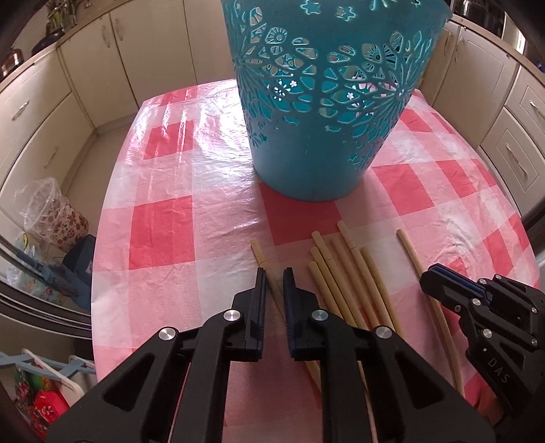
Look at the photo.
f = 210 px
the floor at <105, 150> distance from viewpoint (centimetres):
86.7
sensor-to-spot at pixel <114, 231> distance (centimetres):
14.0
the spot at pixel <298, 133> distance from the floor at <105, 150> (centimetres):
127.3
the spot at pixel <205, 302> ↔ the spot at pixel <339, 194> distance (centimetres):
12.5
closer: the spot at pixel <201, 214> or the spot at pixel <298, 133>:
spot at pixel <298, 133>
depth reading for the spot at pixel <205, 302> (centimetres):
12.2
